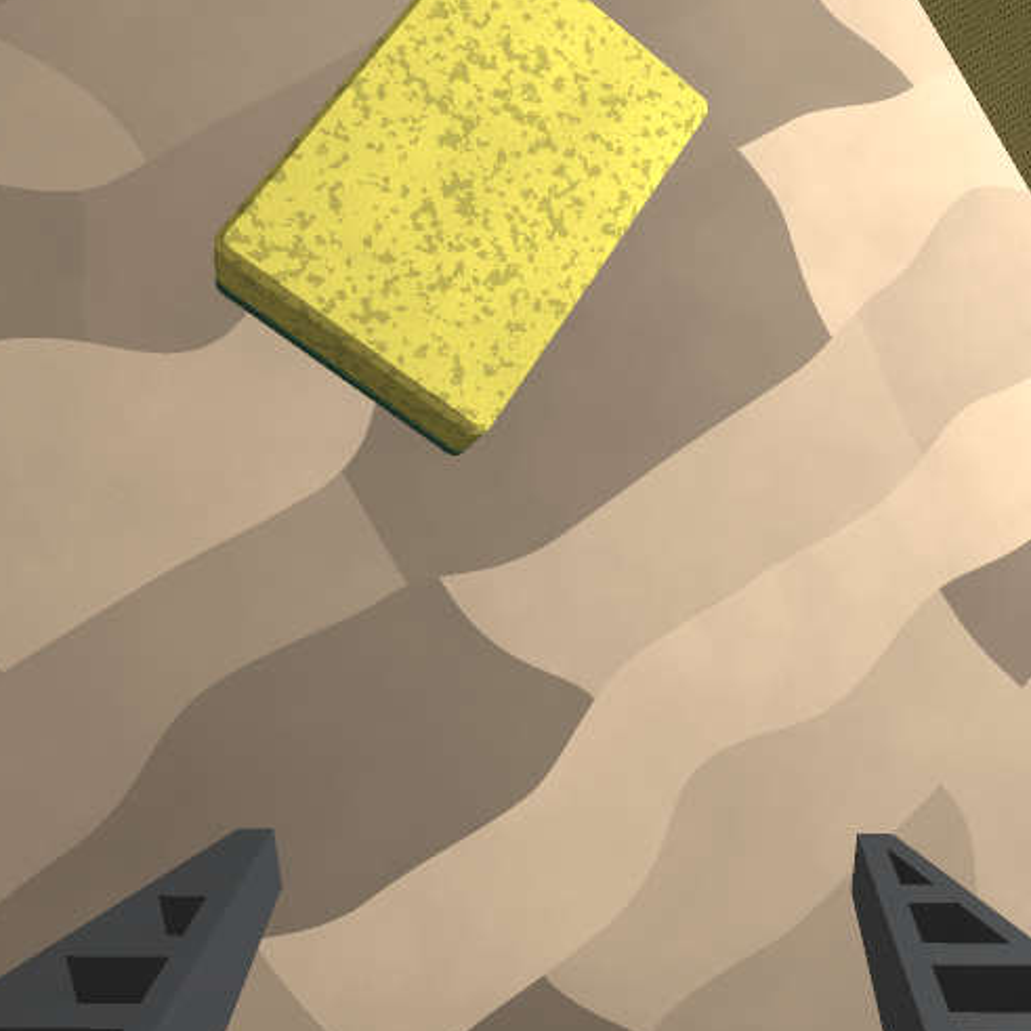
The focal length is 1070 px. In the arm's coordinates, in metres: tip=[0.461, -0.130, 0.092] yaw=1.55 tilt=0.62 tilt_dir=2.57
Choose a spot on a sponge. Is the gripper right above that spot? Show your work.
Sponge: pixel (458, 194)
Spot straight below the gripper: (426, 778)
Offset right in the image ≈ -0.002 m
Offset up in the image ≈ 0.137 m
Image right, in the arm's axes = (cos(yaw), sin(yaw)) = (cos(1.55), sin(1.55)) = (0.021, 1.000)
Image up, in the arm's axes = (-sin(yaw), cos(yaw)) = (-1.000, 0.021)
Move = offset right × image right + offset up × image up = -0.002 × (0.021, 1.000) + 0.137 × (-1.000, 0.021) = (-0.137, 0.001) m
Target = tip + move = (0.461, -0.130) + (-0.137, 0.001) = (0.324, -0.129) m
Length of the move = √((-0.137)² + 0.001²) = 0.137 m
Lined up (within 0.02 m)? 0.137 ≥ 0.02, so no
